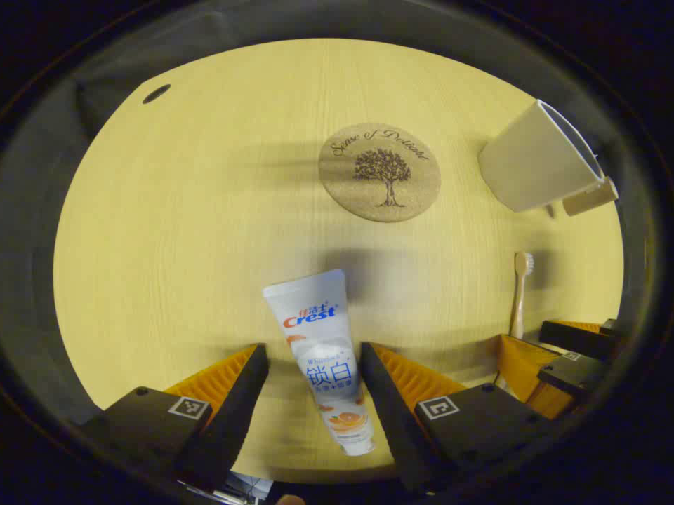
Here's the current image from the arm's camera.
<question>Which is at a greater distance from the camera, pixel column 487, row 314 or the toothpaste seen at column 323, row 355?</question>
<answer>pixel column 487, row 314</answer>
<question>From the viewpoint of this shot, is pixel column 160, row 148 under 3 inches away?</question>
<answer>no</answer>
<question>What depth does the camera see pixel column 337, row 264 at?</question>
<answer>5.3 inches</answer>
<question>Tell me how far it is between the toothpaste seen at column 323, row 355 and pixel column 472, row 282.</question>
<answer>4.7 inches</answer>
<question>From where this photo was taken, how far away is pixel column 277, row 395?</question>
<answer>5.0 inches</answer>
